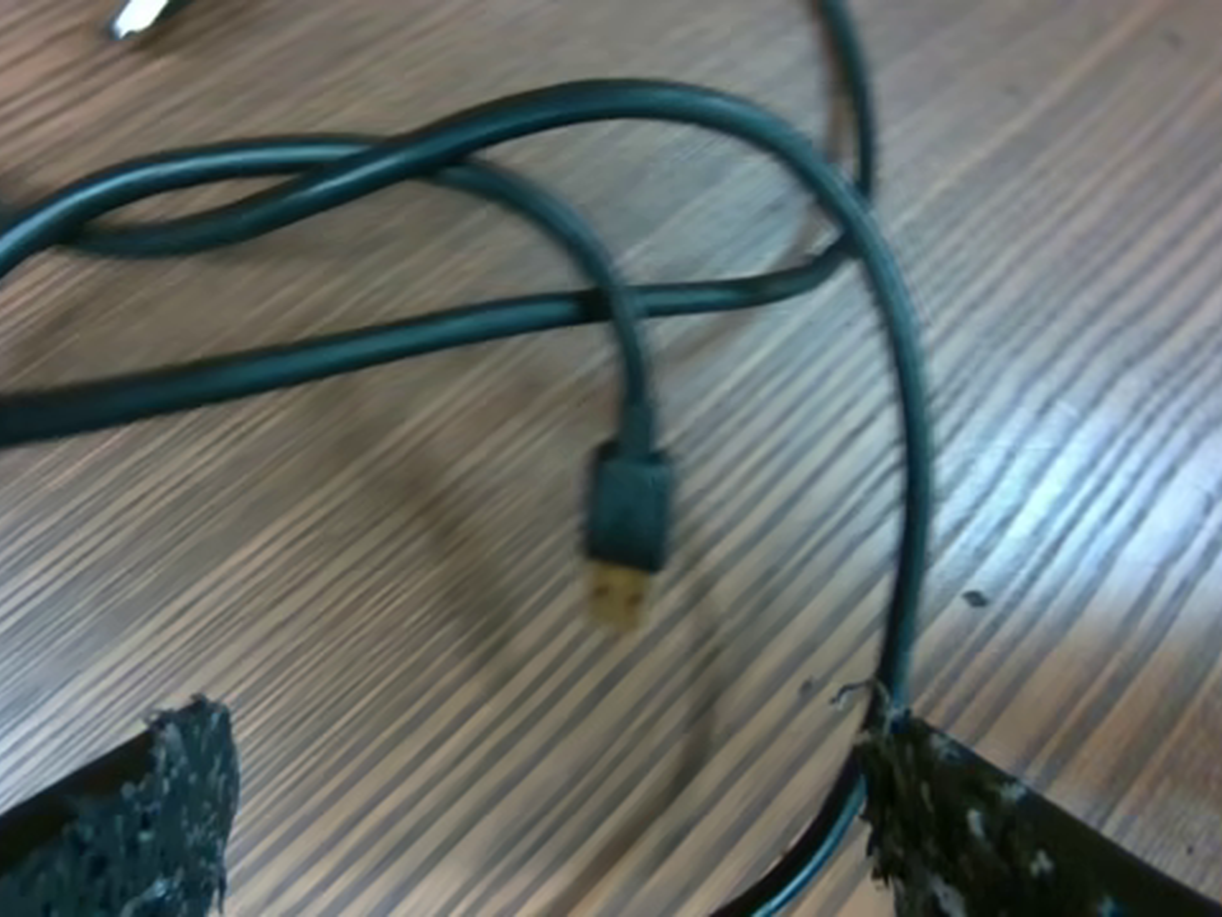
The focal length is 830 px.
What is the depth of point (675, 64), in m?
0.188
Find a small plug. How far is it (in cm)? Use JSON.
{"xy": [632, 482], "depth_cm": 17.1}
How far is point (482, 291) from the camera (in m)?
0.170
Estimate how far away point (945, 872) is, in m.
0.082
